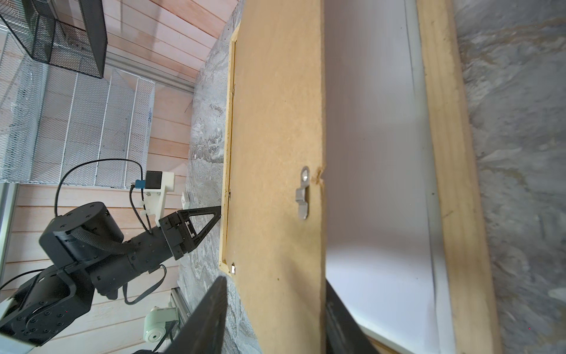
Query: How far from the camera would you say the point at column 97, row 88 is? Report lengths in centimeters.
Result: The depth is 56.1 centimeters.
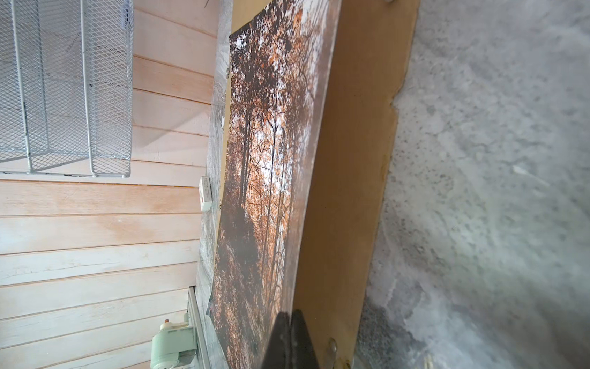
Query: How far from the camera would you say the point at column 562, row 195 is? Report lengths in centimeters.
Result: The depth is 6.9 centimeters.
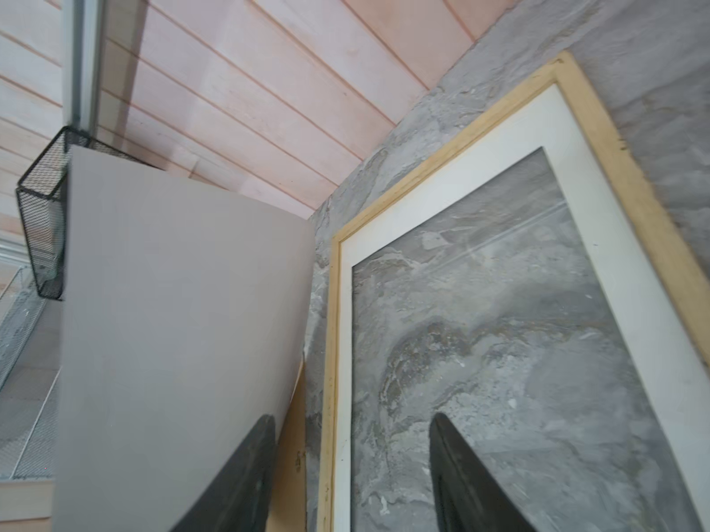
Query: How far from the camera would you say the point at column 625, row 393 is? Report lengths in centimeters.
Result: The depth is 17.3 centimeters.
